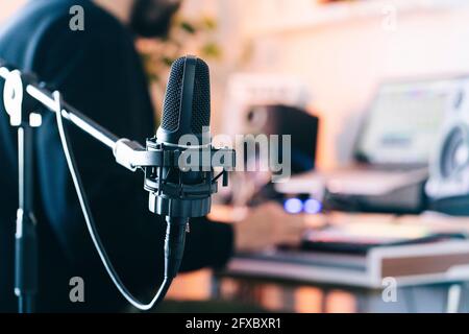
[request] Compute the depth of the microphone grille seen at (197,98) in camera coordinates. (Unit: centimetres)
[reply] The microphone grille seen at (197,98) appears at a camera distance of 96 centimetres.
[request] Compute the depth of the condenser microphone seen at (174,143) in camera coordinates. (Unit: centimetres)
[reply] The condenser microphone seen at (174,143) appears at a camera distance of 96 centimetres.
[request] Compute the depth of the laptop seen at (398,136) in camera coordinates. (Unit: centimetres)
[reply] The laptop seen at (398,136) appears at a camera distance of 208 centimetres.
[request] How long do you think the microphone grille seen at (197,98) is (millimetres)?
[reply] Along its longest axis, the microphone grille seen at (197,98) measures 78 millimetres.
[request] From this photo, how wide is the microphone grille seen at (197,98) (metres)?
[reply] To fit around the microphone grille seen at (197,98), the fingers should spread 0.05 metres.
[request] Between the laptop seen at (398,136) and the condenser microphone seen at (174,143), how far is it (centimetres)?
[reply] The laptop seen at (398,136) lies at a distance from the condenser microphone seen at (174,143) of about 120 centimetres.
